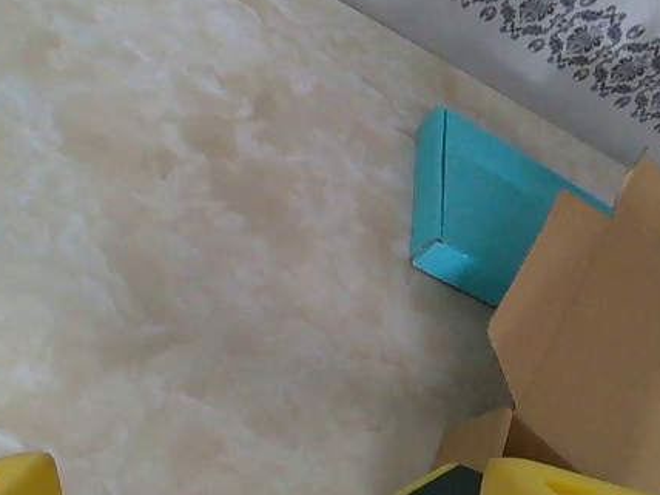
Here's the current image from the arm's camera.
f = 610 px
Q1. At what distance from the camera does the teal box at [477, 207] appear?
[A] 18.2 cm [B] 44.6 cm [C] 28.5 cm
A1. [B]

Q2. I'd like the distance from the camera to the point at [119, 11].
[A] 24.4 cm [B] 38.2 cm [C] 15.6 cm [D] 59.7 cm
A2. [B]

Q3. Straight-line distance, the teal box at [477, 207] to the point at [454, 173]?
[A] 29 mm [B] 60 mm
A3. [A]

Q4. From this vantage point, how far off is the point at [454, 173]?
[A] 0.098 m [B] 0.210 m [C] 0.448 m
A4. [C]

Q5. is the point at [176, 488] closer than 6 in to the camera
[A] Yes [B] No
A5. [B]

